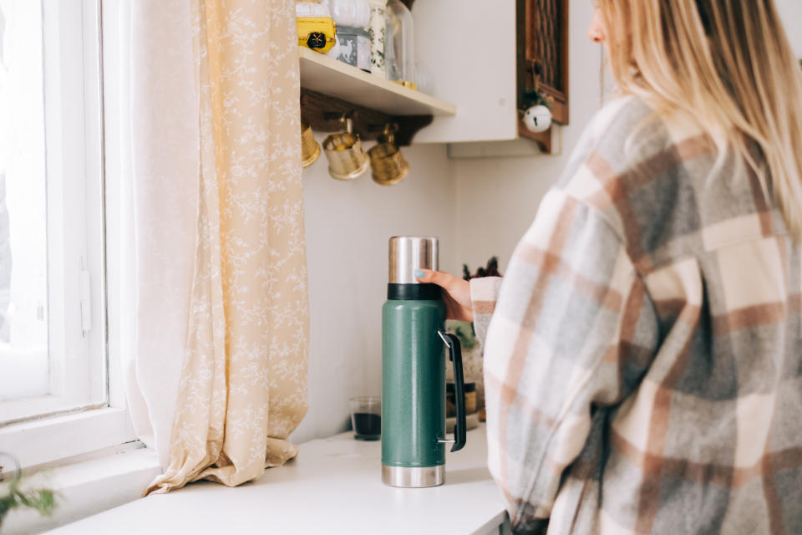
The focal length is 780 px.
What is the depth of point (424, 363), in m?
1.151
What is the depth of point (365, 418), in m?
1.544
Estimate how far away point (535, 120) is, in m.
1.771
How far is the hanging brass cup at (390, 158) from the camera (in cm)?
166.9
